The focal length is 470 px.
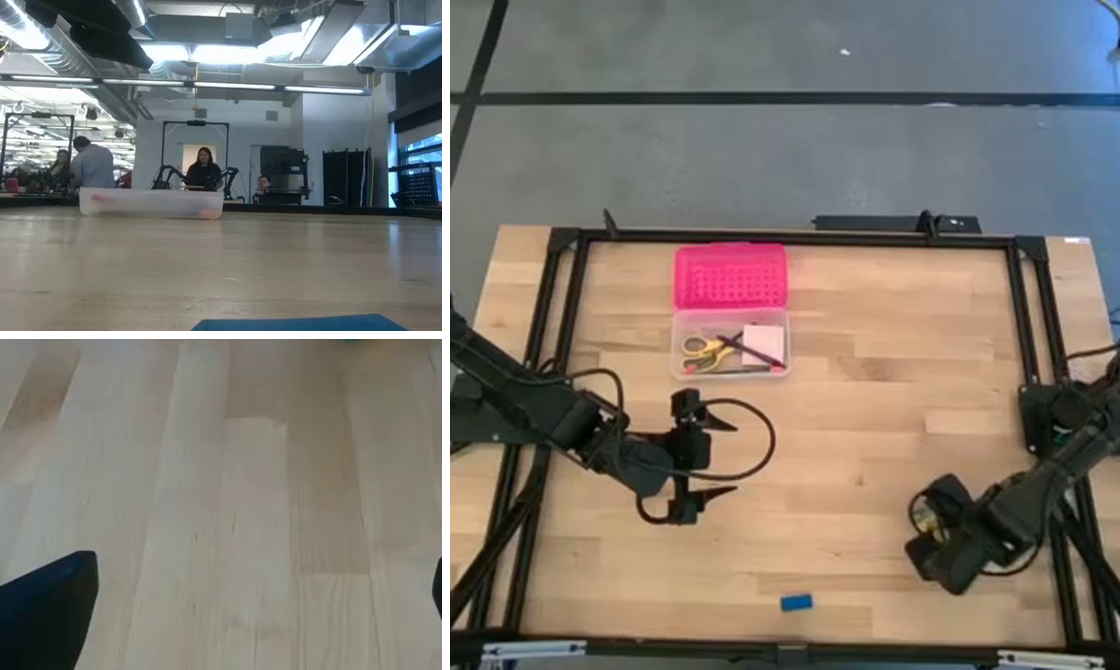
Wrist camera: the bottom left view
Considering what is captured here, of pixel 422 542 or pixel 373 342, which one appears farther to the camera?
pixel 373 342

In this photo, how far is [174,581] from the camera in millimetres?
291

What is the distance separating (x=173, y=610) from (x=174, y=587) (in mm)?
15

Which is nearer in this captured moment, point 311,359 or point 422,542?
point 422,542

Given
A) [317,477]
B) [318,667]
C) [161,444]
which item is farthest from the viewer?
[161,444]

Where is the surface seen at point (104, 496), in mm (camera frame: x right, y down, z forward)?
(-84, -6, 336)

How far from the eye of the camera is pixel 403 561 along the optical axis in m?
0.279

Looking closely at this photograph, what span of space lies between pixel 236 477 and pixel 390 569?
12.0cm

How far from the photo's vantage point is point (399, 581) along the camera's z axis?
0.892 ft

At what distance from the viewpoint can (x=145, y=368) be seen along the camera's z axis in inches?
16.29

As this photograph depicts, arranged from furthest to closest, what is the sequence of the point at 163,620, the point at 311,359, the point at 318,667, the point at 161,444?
the point at 311,359
the point at 161,444
the point at 163,620
the point at 318,667

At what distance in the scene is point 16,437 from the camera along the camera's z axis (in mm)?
384

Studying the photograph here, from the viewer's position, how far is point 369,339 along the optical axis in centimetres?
39.8

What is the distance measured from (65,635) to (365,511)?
247 millimetres

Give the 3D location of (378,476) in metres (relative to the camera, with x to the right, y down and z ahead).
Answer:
(0.107, -0.019, 0.316)

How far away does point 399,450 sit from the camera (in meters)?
0.326

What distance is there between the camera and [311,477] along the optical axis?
0.322m

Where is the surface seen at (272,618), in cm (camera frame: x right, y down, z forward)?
(3.0, 6.6, 26.9)

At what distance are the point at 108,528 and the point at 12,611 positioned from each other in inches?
9.85

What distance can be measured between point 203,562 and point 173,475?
0.251ft

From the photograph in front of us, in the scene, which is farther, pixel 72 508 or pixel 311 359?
pixel 311 359

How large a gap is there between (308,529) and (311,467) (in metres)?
0.051

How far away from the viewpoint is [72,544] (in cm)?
31.7
